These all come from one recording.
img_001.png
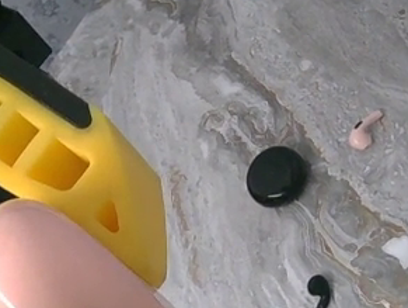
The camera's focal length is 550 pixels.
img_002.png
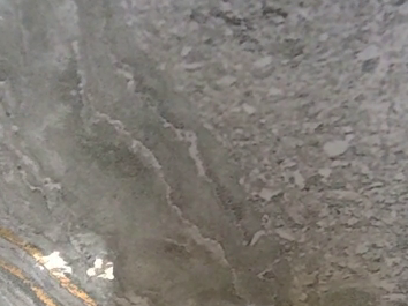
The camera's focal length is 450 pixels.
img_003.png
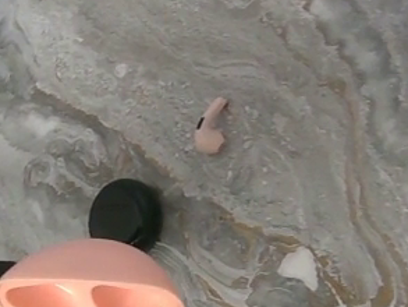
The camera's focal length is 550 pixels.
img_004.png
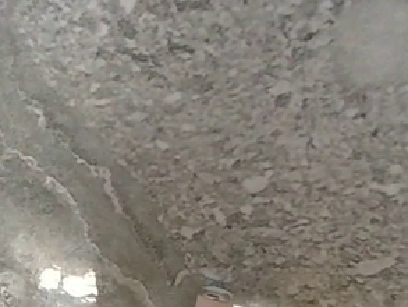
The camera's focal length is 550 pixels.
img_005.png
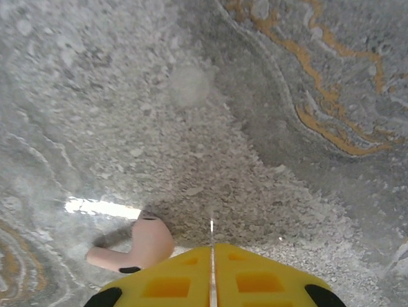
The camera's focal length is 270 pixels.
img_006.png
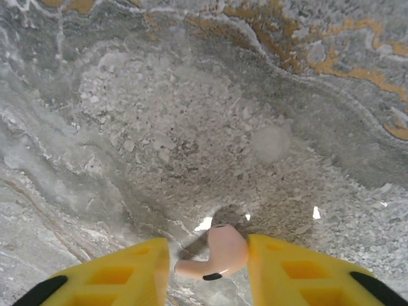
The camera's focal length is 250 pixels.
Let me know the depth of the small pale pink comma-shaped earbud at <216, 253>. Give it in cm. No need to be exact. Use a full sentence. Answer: The small pale pink comma-shaped earbud at <216, 253> appears at a camera distance of 9 cm.
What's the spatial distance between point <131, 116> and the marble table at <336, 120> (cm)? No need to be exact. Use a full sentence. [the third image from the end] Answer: The distance of point <131, 116> from the marble table at <336, 120> is about 3 cm.
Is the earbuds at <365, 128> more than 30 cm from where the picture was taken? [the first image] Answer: yep
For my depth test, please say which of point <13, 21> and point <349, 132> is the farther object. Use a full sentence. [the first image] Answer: Of point <13, 21> and point <349, 132>, the one sitting further away is point <349, 132>.
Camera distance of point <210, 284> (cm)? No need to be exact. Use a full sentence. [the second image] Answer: The depth at point <210, 284> is 8 cm.
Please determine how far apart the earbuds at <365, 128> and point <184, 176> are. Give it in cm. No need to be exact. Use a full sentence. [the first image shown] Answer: The straight-line distance between the earbuds at <365, 128> and point <184, 176> is 17 cm.
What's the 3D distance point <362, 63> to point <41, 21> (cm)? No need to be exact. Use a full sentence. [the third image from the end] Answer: In the real scene, point <362, 63> and point <41, 21> are separated by 5 cm, point to point.
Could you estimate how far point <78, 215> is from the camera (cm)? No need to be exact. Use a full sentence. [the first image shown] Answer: Point <78, 215> lies at roughly 11 cm from the camera.
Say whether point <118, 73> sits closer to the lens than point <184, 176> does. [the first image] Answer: nope
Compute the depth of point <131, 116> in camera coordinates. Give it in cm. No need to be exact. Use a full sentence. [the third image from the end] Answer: Along the camera's viewing axis, point <131, 116> is 8 cm out.
